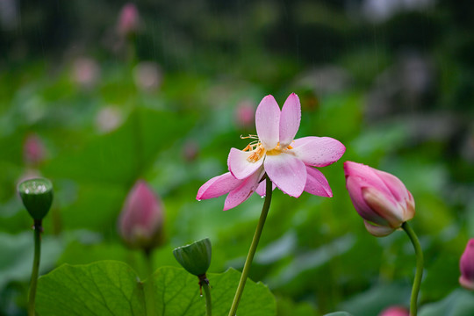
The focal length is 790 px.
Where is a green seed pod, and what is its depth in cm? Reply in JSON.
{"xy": [36, 197], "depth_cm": 99.3}
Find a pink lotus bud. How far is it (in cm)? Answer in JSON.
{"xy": [378, 198], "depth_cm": 98.5}
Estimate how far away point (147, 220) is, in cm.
111.5
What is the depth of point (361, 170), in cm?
100.7
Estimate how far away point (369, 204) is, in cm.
99.1
